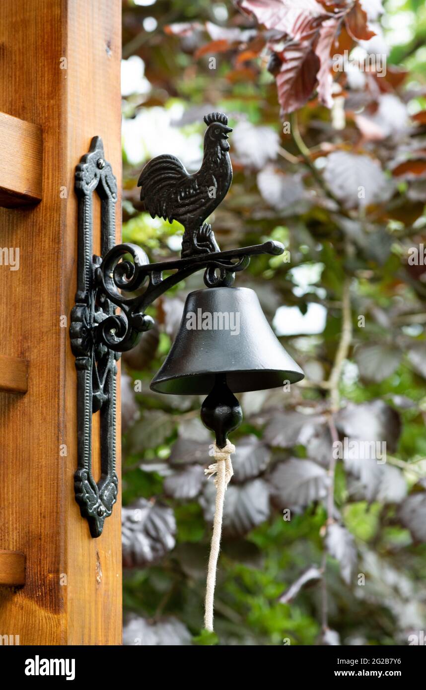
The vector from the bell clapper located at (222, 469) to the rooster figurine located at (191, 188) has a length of 220 mm.
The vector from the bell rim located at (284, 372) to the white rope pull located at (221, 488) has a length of 110 mm.
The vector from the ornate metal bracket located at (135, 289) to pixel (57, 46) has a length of 204 mm.
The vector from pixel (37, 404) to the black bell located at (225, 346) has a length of 151 mm.
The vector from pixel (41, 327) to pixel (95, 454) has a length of 109 mm.
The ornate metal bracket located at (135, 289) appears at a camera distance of 940 mm.
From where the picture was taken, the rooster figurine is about 936 mm away.
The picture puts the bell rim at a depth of 943 mm.
